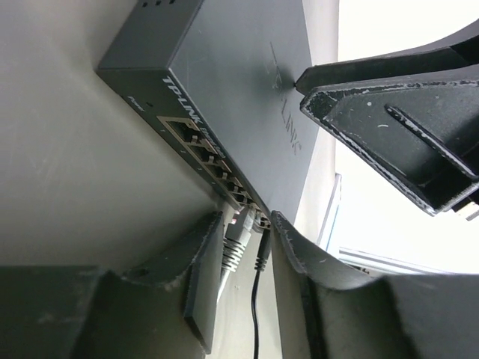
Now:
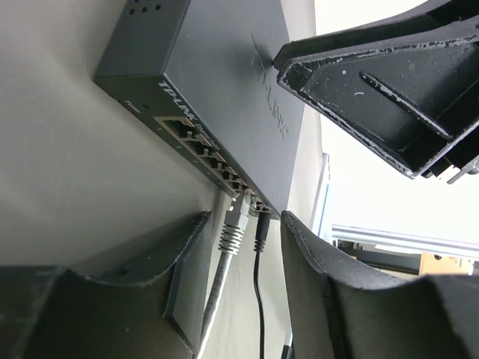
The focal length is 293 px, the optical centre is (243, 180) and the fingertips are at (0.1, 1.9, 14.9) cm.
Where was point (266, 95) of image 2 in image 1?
[280, 107]
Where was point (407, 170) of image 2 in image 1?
[428, 207]
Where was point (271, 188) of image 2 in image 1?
[277, 204]
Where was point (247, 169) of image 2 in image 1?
[253, 182]
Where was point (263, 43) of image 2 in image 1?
[281, 52]
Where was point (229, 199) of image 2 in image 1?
[232, 211]
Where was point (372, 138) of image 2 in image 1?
[393, 172]
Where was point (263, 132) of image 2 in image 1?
[275, 145]
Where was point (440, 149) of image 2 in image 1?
[464, 188]
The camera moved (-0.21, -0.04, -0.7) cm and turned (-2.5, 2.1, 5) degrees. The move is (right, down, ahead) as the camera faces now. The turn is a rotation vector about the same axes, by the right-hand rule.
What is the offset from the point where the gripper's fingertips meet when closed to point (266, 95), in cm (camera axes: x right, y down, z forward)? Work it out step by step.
In image 1: (280, 107)
Lens distortion: small
Corrected for the turn = (280, 107) rotated by (2.5, -2.1, -5) degrees = (262, 91)
Shift in x = 262 − 266 = -4 px, too small to triangulate
Depth ≈ 14.6 cm
Right of the camera = (x − centre x) × depth ÷ focal length = (266 − 243) × 14.6 ÷ 293 = 1.1 cm
Down from the camera = (y − centre y) × depth ÷ focal length = (95 − 180) × 14.6 ÷ 293 = -4.2 cm
Offset = (right, down, depth) − fingertips = (1.1, -4.2, 14.6) − (0.1, 1.9, 14.9) = (1.0, -6.1, -0.3) cm
Between the fingers? no
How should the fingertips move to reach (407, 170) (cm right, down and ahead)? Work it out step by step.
In image 1: (428, 207)
Lens distortion: small
Corrected for the turn = (428, 207) rotated by (2.5, -2.1, -5) degrees = (414, 178)
Shift in y = 178 − 170 = 8 px, too small to triangulate
Depth ≈ 13.9 cm
Right of the camera = (x − centre x) × depth ÷ focal length = (407 − 243) × 13.9 ÷ 293 = 7.8 cm
Down from the camera = (y − centre y) × depth ÷ focal length = (170 − 180) × 13.9 ÷ 293 = -0.5 cm
Offset = (right, down, depth) − fingertips = (7.8, -0.5, 13.9) − (0.1, 1.9, 14.9) = (7.7, -2.4, -1.0) cm
Between the fingers? no
